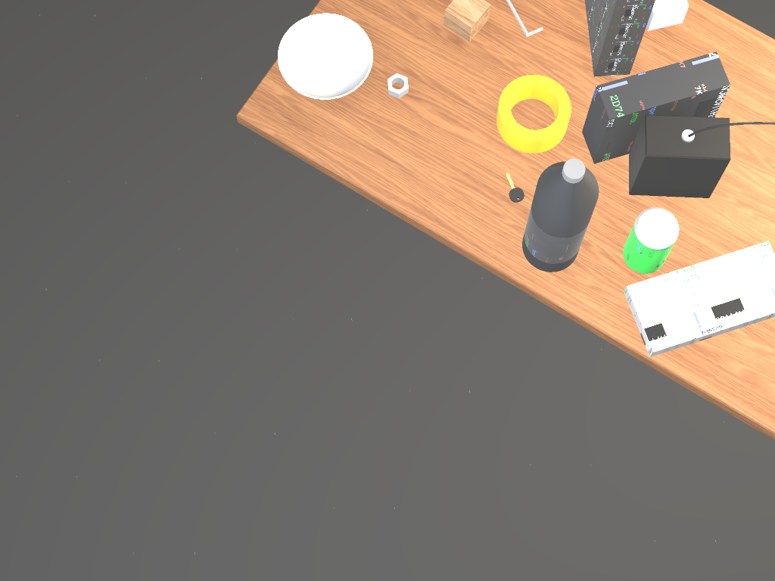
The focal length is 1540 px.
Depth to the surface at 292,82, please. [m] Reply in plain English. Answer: The surface at 292,82 sits about 2.45 m away.
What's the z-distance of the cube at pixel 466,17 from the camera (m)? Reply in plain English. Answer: Looks like 2.45 m.
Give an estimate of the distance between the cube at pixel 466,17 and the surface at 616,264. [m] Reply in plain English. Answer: About 0.46 m.
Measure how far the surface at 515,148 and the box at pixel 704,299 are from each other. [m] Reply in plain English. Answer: 0.38 m
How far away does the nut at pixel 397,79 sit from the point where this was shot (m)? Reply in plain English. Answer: The nut at pixel 397,79 sits about 2.46 m away.
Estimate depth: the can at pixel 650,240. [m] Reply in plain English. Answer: 2.26 m or so.
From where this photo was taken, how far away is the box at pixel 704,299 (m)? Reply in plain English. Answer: It's 2.33 m away.
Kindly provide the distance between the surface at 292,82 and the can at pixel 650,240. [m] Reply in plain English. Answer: Estimated: 0.62 m.
